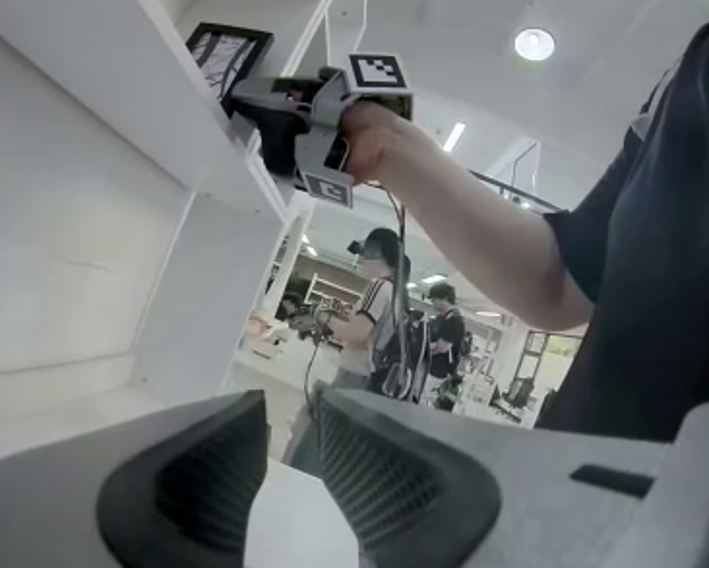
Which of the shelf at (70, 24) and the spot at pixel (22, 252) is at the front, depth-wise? The shelf at (70, 24), I think.
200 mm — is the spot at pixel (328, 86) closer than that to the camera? No.
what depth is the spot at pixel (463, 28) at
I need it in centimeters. Estimated at 341.9 cm.
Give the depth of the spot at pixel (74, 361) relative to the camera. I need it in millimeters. I'd estimate 390 mm.
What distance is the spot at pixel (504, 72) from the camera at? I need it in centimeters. Maybe 382.5 cm.
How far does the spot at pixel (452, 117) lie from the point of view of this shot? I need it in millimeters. Depth: 4727 mm.
